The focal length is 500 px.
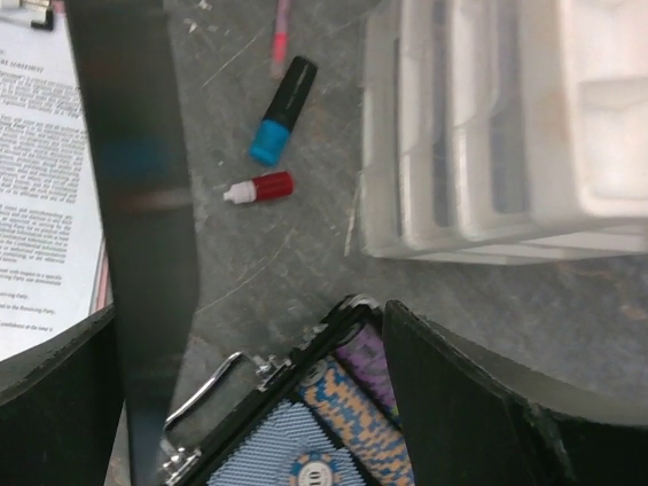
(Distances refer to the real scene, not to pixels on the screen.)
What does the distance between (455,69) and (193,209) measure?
224mm

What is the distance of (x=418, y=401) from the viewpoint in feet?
0.392

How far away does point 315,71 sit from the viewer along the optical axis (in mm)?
453

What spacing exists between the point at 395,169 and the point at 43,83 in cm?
29.2

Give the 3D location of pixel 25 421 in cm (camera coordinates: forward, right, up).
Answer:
(7.5, -4.9, -2.9)

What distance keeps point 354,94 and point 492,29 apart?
16.7cm

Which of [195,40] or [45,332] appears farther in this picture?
[195,40]

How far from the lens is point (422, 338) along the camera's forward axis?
11.7 cm

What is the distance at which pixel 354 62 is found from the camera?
0.482 metres

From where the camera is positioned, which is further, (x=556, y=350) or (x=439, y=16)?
(x=556, y=350)

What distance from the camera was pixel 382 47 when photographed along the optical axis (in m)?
0.456

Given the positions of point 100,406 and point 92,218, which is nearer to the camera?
point 100,406

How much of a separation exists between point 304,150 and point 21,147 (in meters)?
0.234

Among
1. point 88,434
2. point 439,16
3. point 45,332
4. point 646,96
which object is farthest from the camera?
point 439,16

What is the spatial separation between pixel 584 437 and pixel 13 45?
44.4 cm

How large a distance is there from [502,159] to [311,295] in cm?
19.5

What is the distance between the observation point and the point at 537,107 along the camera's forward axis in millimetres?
279

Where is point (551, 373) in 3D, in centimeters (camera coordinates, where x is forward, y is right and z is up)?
(52.7, 22.7, -13.2)

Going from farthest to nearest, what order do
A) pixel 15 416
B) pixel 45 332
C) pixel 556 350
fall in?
pixel 556 350, pixel 45 332, pixel 15 416

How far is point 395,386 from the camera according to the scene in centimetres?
13.9

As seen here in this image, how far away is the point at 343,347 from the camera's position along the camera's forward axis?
0.400m

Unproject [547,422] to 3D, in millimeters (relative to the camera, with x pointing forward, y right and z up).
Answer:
(68, 29, -24)

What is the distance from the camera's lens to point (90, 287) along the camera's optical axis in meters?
0.364
